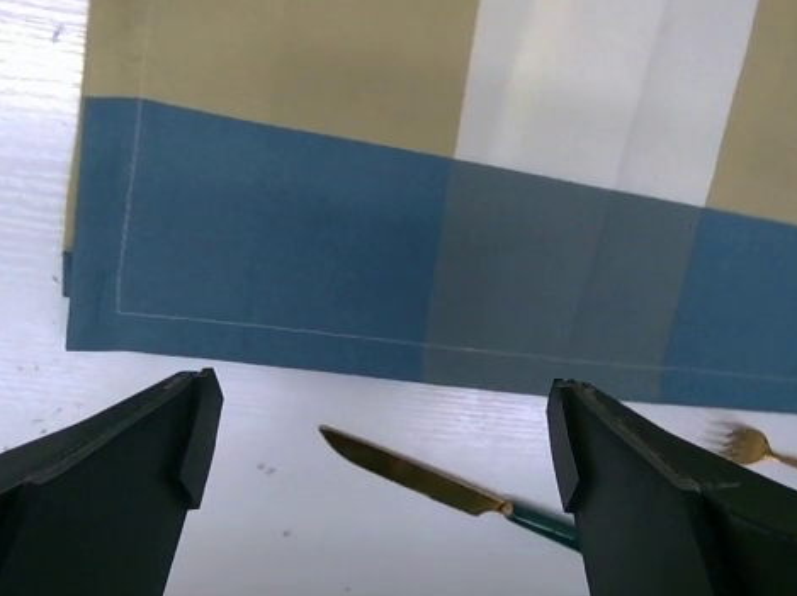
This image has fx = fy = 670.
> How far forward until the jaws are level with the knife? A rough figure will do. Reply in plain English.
The knife is 7 centimeters ahead.
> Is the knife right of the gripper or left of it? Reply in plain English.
Hmm, right.
